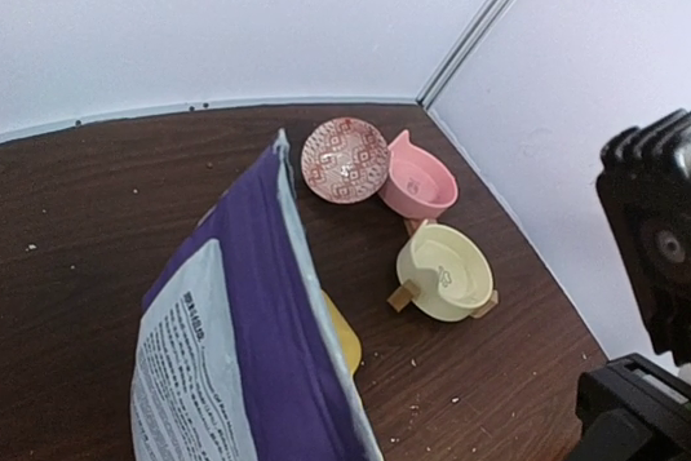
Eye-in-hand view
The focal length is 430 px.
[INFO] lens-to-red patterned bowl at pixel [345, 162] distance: 58 centimetres
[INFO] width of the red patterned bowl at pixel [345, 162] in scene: 12 centimetres
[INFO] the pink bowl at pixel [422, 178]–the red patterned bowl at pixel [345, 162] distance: 14 centimetres
